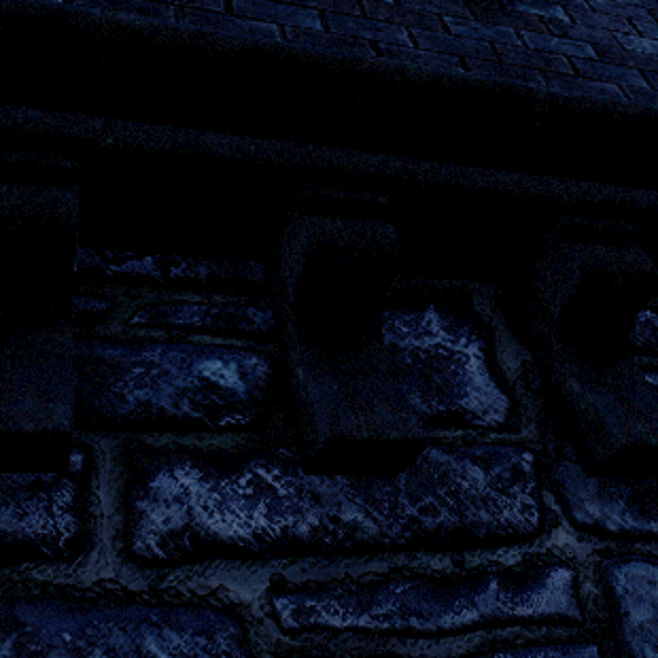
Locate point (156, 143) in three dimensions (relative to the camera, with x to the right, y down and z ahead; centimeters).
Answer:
(-53, -55, 202)

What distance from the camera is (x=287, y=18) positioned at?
2.59 meters

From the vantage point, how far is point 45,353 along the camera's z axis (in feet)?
5.81

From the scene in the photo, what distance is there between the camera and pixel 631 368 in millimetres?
2656

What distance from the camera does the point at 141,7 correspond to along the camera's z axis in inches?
90.4

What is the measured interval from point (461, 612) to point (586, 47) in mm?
2517

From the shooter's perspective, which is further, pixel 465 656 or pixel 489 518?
pixel 489 518

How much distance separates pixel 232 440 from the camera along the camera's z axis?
6.50 ft

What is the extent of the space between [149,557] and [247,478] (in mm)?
372

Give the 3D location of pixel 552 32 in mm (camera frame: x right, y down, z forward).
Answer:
(922, -1270, 3275)

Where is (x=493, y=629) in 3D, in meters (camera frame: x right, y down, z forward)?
(0.43, 0.84, 1.94)

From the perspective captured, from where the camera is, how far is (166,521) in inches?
68.9

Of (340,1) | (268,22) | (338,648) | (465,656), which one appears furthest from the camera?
(340,1)

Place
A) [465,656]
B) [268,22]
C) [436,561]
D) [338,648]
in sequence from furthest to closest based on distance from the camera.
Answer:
[268,22] > [436,561] > [465,656] > [338,648]

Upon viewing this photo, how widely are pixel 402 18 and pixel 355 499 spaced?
6.39 ft

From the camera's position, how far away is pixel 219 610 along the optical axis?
1.67m

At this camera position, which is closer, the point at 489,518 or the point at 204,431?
the point at 204,431

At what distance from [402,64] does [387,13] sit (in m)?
0.47

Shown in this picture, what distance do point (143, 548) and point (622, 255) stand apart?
6.35ft

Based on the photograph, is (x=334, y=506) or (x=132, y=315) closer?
(x=334, y=506)

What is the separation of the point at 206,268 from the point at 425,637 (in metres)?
1.35

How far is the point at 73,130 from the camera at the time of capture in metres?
1.92

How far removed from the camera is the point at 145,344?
207 centimetres
